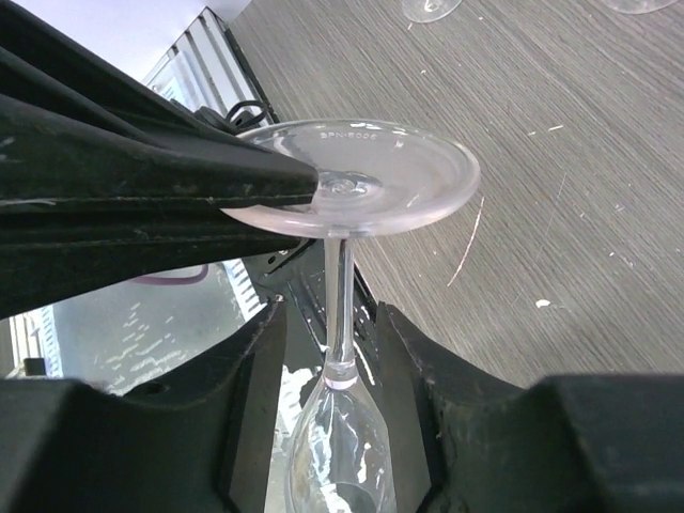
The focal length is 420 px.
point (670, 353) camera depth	27 cm
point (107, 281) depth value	7 cm
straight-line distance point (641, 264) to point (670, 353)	6 cm
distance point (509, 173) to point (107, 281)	33 cm
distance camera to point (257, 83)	51 cm
